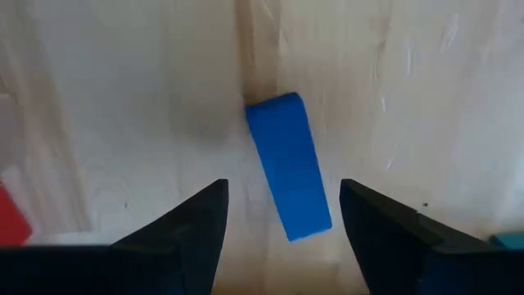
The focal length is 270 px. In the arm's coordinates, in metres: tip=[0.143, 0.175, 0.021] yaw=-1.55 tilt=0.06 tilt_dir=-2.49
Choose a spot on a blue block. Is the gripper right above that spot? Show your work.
Blue block: at (288, 166)
Going straight down, the gripper lands at: (284, 174)
Offset right in the picture ≈ 0.002 m
Offset up in the picture ≈ 0.004 m
Picture right, in the arm's axes = (cos(yaw), sin(yaw)) = (cos(-1.55), sin(-1.55)) = (0.021, -1.000)
Picture up, in the arm's axes = (-sin(yaw), cos(yaw)) = (1.000, 0.021)
Move = offset right × picture right + offset up × picture up = 0.002 × (0.021, -1.000) + 0.004 × (1.000, 0.021) = (0.004, -0.002) m
New position = tip + move = (0.143, 0.175) + (0.004, -0.002) = (0.147, 0.173) m
Length of the move = √(0.004² + (-0.002)²) = 0.004 m
Lined up (within 0.02 m)? 0.004 < 0.02, so yes
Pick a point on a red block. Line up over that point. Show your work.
Red block: at (12, 217)
Going straight down, the gripper lands at: (284, 174)
Offset right in the picture ≈ -0.131 m
Offset up in the picture ≈ -0.022 m
Picture right, in the arm's axes = (cos(yaw), sin(yaw)) = (cos(-1.55), sin(-1.55)) = (0.021, -1.000)
Picture up, in the arm's axes = (-sin(yaw), cos(yaw)) = (1.000, 0.021)
Move = offset right × picture right + offset up × picture up = -0.131 × (0.021, -1.000) + (-0.022) × (1.000, 0.021) = (-0.025, 0.131) m
New position = tip + move = (0.143, 0.175) + (-0.025, 0.131) = (0.118, 0.306) m
Length of the move = √((-0.025)² + 0.131²) = 0.133 m
Lined up before the move (within 0.02 m)? 0.133 ≥ 0.02, so no
